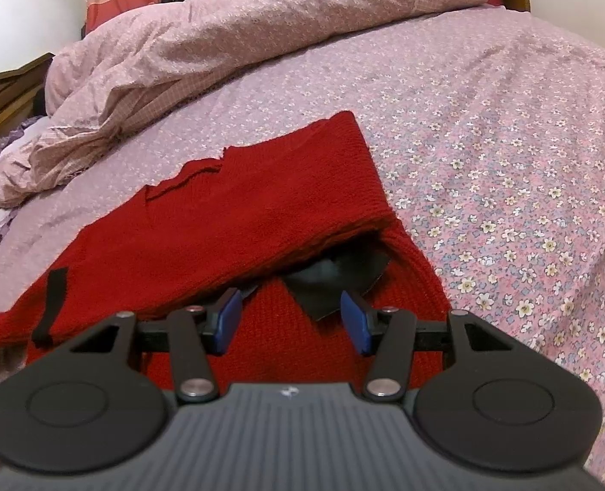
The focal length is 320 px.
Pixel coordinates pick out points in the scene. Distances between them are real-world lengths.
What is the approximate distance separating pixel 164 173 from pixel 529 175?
47.0 centimetres

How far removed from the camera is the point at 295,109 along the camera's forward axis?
43.0 centimetres

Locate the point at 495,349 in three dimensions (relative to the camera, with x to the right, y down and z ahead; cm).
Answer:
(5.2, 2.9, 7.1)

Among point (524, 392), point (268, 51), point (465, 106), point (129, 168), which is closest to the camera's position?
point (524, 392)

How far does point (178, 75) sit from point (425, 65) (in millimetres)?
506

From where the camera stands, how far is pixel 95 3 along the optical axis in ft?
5.219

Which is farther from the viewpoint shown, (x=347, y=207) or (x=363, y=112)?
(x=363, y=112)

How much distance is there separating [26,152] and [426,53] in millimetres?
1161

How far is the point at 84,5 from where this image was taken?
5.566ft

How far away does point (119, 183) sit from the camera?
1.630 ft

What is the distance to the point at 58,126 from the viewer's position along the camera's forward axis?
1.989 ft

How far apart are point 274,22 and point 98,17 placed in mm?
2348

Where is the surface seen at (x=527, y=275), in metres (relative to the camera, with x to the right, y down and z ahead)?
(0.149, 0.023, 0.173)

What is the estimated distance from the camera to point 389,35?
20.75 inches

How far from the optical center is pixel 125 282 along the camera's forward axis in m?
0.274

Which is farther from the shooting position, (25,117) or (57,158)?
(25,117)

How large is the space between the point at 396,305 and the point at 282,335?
0.076m

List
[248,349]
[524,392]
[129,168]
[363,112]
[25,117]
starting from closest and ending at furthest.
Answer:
[524,392], [248,349], [363,112], [129,168], [25,117]

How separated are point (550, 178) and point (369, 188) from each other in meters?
0.162

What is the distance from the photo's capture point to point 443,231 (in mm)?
219

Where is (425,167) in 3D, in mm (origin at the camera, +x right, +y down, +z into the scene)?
(110, -68, 263)

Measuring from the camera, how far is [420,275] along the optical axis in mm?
187
